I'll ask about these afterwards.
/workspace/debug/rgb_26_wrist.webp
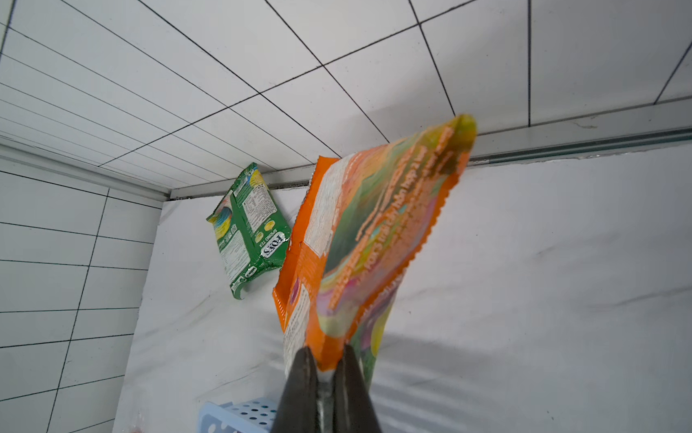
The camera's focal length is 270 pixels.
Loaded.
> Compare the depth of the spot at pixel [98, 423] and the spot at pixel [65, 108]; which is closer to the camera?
spot at pixel [65, 108]
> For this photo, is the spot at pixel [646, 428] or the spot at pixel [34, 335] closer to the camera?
spot at pixel [646, 428]
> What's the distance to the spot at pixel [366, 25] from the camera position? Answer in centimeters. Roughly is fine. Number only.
18
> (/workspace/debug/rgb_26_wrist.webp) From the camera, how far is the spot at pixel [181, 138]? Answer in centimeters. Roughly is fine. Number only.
37
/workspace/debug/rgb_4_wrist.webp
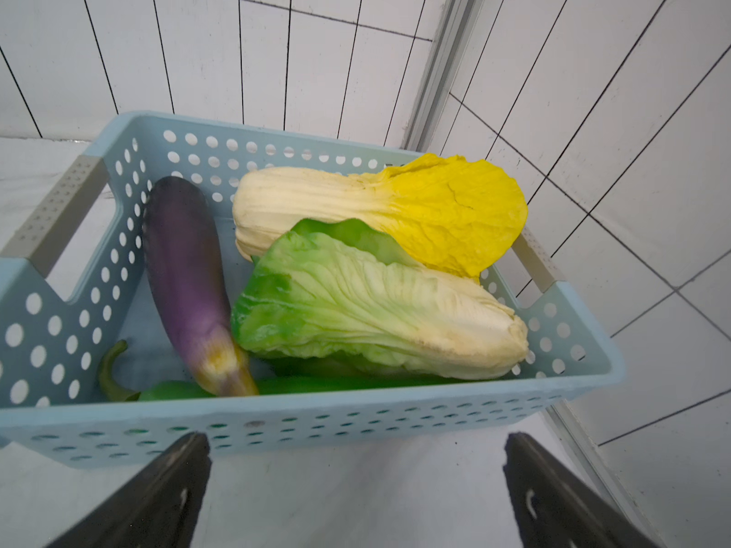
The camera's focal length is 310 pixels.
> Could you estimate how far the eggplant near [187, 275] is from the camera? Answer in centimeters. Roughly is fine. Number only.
17
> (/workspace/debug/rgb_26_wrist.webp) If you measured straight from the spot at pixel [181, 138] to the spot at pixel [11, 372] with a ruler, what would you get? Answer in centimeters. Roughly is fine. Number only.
51
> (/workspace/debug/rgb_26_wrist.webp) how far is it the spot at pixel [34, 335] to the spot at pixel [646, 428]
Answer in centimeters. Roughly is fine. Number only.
82
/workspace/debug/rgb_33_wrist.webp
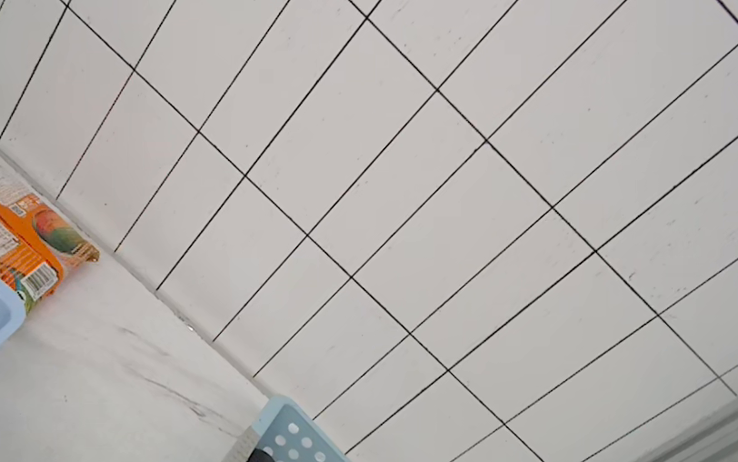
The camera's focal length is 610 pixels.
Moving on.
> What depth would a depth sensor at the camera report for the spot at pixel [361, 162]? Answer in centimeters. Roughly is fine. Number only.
57
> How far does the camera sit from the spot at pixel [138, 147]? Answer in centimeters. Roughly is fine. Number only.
58
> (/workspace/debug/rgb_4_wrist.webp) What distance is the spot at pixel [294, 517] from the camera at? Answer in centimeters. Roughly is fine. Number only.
16
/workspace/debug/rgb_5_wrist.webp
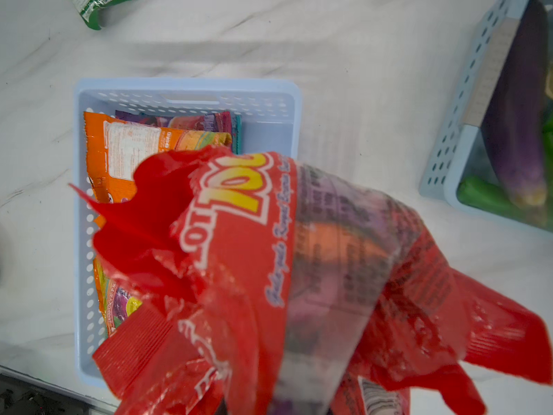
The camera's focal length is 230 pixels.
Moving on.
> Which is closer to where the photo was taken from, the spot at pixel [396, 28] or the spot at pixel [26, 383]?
spot at pixel [396, 28]
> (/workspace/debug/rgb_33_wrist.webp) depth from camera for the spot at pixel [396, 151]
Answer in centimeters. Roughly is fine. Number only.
56
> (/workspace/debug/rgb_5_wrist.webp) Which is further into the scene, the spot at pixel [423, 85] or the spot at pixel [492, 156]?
spot at pixel [423, 85]
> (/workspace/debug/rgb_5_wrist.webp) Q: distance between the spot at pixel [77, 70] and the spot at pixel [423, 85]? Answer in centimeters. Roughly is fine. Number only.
48
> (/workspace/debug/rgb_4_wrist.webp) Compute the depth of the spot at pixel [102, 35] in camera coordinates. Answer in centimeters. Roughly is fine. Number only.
29
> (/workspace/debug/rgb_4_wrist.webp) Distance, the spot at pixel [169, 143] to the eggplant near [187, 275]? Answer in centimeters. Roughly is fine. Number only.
12
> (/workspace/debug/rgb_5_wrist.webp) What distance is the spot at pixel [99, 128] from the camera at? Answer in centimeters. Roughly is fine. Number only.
27
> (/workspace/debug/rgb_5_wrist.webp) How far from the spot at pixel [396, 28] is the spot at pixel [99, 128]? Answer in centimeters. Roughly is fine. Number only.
36
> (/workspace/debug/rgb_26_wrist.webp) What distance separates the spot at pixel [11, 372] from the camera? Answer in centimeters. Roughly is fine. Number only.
44
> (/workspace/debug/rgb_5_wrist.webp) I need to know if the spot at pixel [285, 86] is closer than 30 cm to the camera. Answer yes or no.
yes
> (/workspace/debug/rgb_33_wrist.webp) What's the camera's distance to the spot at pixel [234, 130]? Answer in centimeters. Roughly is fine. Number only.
57
